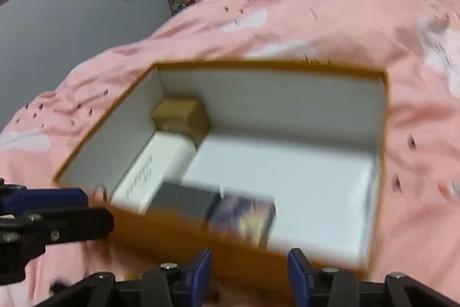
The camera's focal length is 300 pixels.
Input: Let's figure out how wide the small gold box near <182, 117> is.
Output: About 0.055 m across.
Input: closer to camera: the picture box near <244, 216> or the long white case?
Output: The picture box is nearer the lens.
Input: How far back from the lens is the dark grey box near <185, 200>?
Output: The dark grey box near <185, 200> sits about 0.323 m away.
Input: Report the depth value at the orange box near <191, 239>.
Output: I'd say 0.195 m.
